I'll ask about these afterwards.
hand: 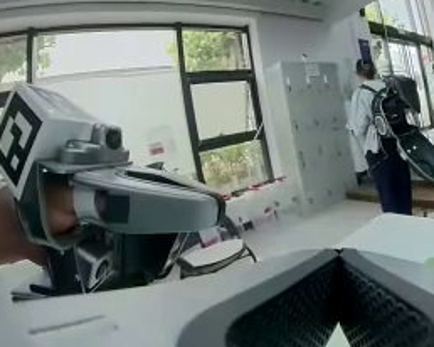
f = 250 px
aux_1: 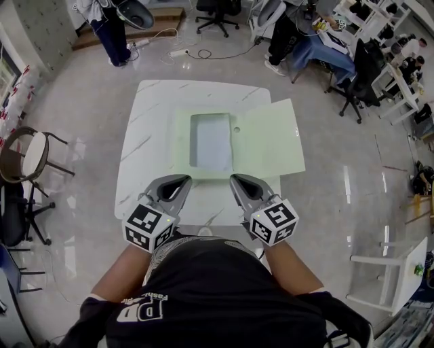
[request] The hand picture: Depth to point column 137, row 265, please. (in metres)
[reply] 0.23 m.
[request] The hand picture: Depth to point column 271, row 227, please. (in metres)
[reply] 2.88 m.
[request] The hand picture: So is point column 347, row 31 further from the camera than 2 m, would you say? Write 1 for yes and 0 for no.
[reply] 1
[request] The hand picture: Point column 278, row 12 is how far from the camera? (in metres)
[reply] 3.03 m.
